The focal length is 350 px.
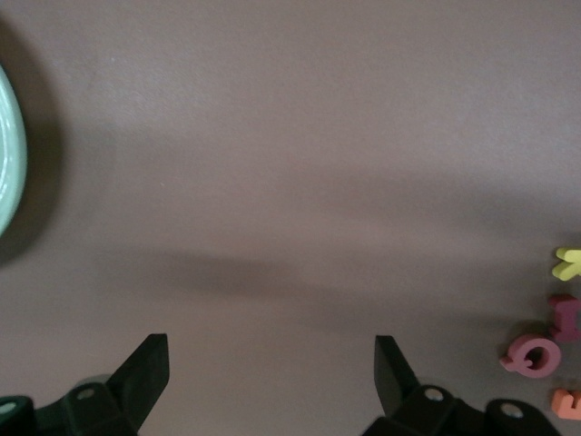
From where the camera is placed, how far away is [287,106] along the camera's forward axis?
223mm

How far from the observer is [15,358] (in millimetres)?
269

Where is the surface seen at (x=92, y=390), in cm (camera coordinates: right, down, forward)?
(-6.1, 5.1, 10.6)

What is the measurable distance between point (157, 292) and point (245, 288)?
0.064 m

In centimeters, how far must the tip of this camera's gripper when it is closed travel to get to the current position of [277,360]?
10.9

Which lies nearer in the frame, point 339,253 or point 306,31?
point 306,31

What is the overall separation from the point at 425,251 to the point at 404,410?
0.528 feet

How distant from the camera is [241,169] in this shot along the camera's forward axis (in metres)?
0.233

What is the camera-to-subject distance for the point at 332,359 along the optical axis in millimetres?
264

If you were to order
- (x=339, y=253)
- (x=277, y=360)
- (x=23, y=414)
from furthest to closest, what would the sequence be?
(x=277, y=360) > (x=339, y=253) > (x=23, y=414)

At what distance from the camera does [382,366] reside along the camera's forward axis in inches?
5.37

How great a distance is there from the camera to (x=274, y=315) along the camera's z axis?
256mm

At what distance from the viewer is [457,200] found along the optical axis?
235mm

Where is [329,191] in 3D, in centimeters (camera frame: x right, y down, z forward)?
(2.4, -2.0, 23.5)

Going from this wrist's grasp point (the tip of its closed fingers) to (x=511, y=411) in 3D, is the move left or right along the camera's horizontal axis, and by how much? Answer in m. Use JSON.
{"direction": "right", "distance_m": 0.069}

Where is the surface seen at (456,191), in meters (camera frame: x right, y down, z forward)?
(0.108, -0.020, 0.233)

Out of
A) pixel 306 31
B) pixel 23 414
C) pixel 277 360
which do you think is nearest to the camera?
pixel 23 414

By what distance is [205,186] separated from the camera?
0.236 meters

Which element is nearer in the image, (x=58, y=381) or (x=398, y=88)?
(x=398, y=88)

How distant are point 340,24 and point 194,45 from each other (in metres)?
0.090

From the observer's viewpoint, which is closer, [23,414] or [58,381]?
[23,414]

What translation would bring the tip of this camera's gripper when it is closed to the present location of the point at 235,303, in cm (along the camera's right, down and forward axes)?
(-3.1, -0.3, 9.0)

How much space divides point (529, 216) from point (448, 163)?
0.068 m

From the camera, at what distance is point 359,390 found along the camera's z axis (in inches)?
10.61

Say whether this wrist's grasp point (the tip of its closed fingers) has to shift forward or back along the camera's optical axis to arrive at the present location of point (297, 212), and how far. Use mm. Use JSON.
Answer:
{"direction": "forward", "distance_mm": 74}

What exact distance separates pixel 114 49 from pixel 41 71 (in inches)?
1.95

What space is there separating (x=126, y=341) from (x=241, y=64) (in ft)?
0.704
